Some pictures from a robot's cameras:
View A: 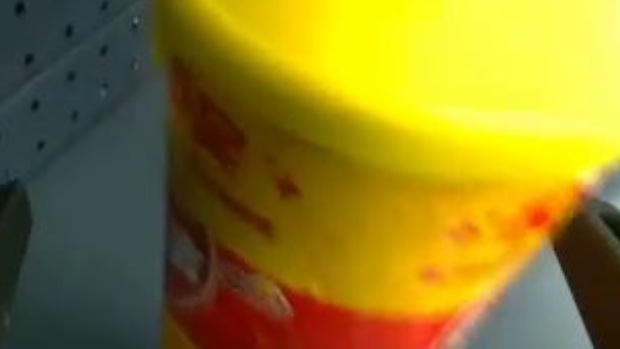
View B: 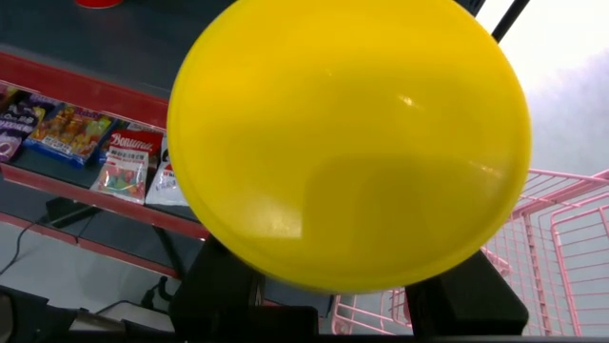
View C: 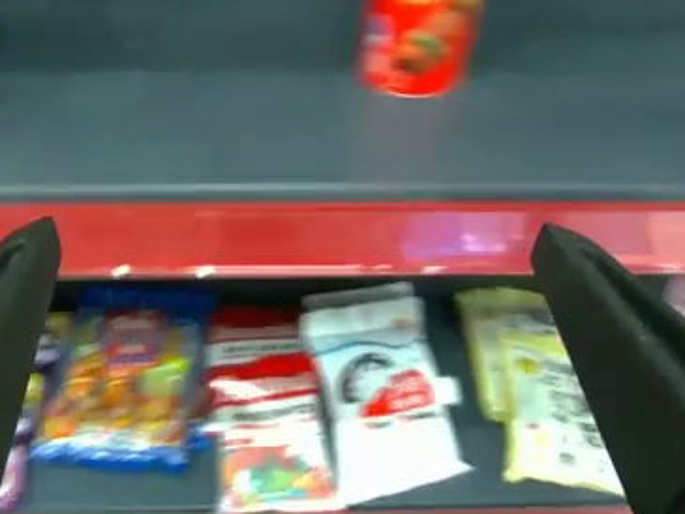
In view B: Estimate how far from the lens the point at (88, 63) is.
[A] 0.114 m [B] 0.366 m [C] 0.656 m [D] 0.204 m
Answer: B
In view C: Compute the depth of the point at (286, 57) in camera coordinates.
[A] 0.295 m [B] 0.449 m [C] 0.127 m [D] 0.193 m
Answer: B
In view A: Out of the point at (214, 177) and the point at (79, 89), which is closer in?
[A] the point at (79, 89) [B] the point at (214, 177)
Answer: B
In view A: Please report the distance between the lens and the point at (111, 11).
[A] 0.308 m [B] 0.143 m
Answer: A
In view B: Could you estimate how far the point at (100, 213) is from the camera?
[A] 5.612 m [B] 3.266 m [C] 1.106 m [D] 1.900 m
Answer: C
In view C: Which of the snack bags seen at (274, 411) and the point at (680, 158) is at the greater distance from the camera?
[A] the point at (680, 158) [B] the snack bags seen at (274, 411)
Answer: B
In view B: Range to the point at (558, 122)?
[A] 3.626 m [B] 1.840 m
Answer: B
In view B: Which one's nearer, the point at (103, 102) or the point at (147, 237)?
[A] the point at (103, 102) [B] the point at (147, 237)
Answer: A
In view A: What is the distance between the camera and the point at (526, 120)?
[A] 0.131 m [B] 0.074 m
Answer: B
